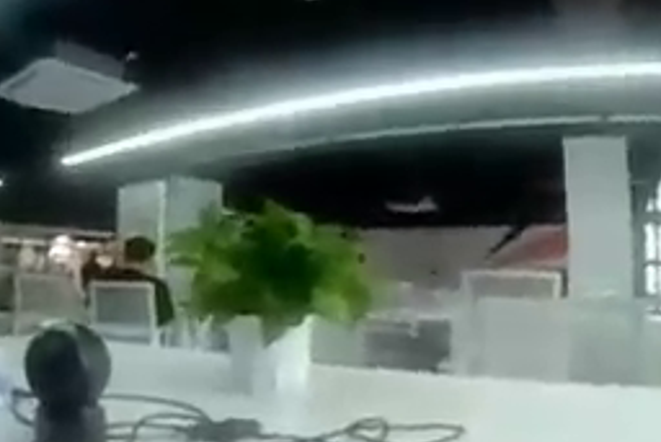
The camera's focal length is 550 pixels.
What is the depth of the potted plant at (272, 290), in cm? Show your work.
Actual size ≈ 26.4 cm
Endpoints: (215, 325), (355, 241)
Size in pixels = √((355 - 215)² + (325 - 241)²) = 163 px
Depth = focal length · actual size / size in pixels = 550 · 26.4 / 163 = 89.1 cm
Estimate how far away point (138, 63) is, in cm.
363.2
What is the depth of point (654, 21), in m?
2.54
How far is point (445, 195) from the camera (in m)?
4.85
